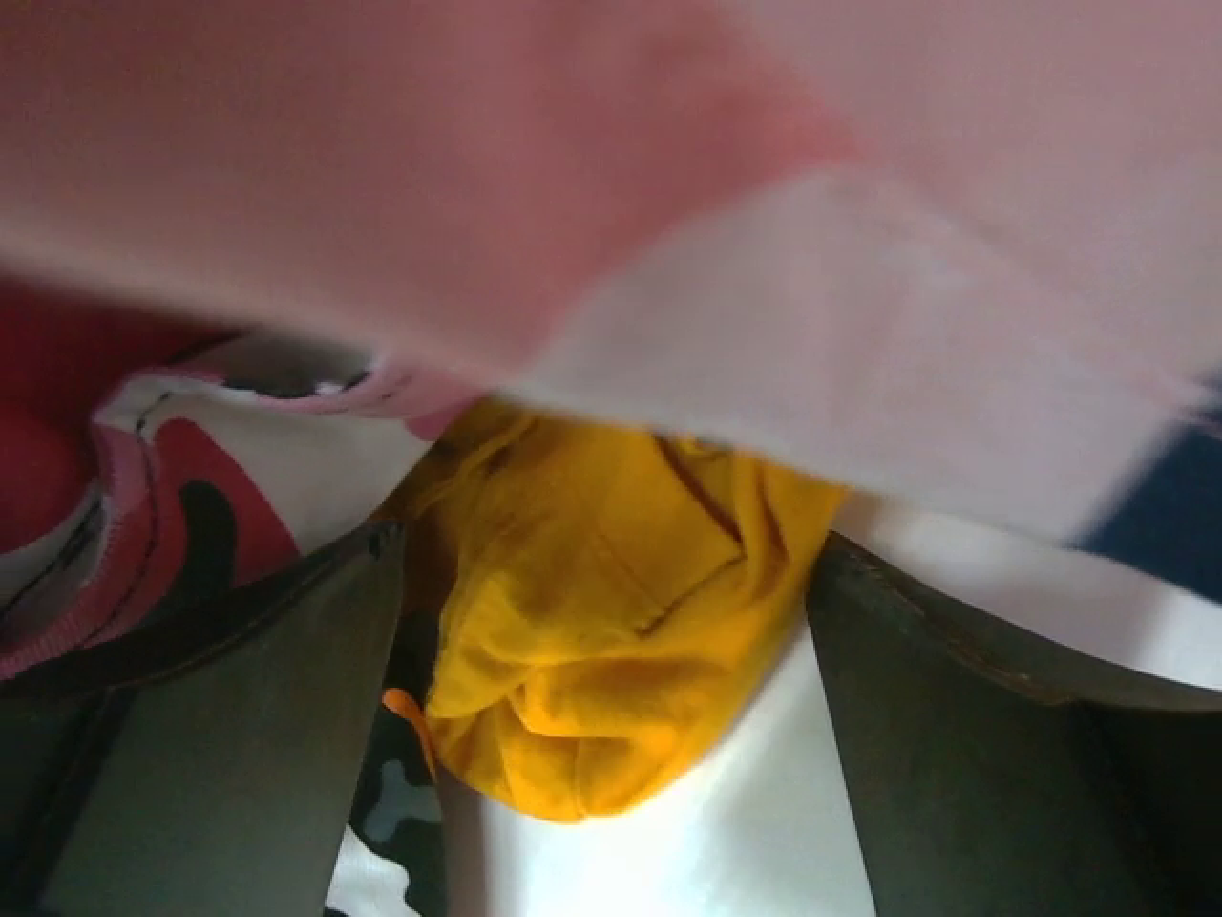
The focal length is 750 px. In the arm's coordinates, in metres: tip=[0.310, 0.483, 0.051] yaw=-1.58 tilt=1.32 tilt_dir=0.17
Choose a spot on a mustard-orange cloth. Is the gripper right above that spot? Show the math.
Mustard-orange cloth: at (625, 568)
Where the gripper would land: (616, 554)
Gap right in the image ~ 0.001 m
Gap up in the image ~ -0.003 m
Image right, in the arm's axes = (cos(yaw), sin(yaw)) = (cos(-1.58), sin(-1.58)) = (-0.009, -1.000)
Image up, in the arm's axes = (-sin(yaw), cos(yaw)) = (1.000, -0.009)
Move = gap right * image right + gap up * image up = 0.001 * (-0.009, -1.000) + (-0.003) * (1.000, -0.009) = (-0.003, -0.001) m
Goal = tip + move = (0.310, 0.483) + (-0.003, -0.001) = (0.307, 0.482) m
Length of the move = sqrt((-0.003)**2 + (-0.001)**2) = 0.003 m
Lined up (within 0.02 m)? 0.003 < 0.02, so yes
